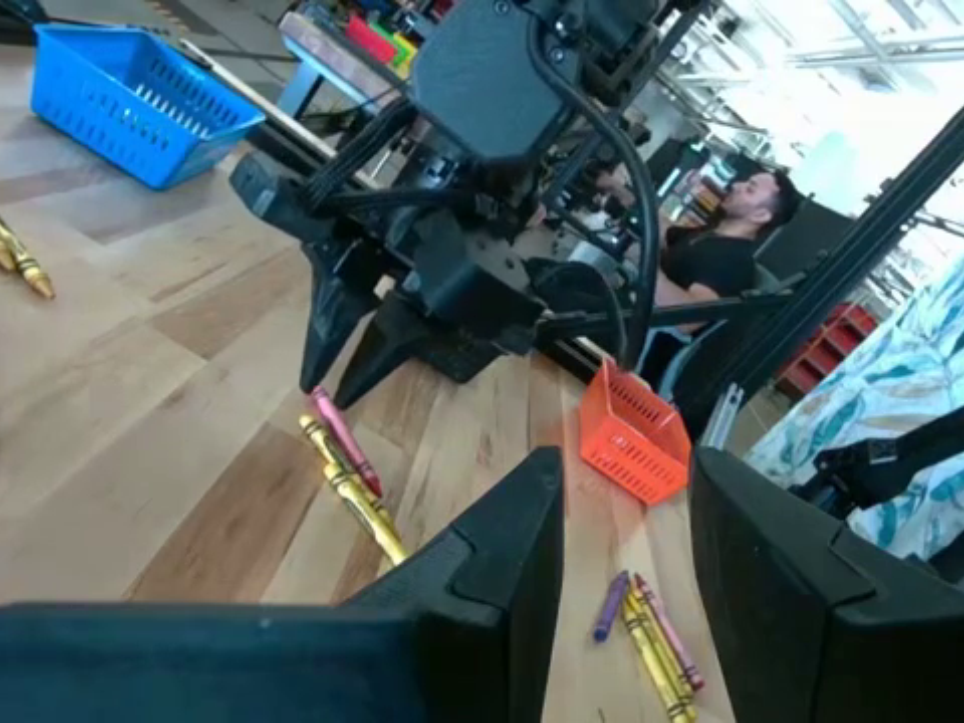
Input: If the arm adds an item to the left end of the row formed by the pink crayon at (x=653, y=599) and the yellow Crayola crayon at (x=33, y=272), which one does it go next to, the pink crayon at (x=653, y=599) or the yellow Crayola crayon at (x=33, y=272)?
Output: The yellow Crayola crayon.
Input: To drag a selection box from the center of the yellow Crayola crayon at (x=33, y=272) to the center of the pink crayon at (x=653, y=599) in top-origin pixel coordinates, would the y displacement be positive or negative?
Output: Positive.
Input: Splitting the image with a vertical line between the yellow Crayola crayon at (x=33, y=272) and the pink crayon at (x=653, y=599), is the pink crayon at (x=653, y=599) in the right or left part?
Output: Right.
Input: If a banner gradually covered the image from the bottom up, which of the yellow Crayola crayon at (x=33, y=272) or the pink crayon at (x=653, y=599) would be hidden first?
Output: The pink crayon.
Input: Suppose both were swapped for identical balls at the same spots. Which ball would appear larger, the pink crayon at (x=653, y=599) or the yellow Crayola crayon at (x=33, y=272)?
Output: The yellow Crayola crayon.
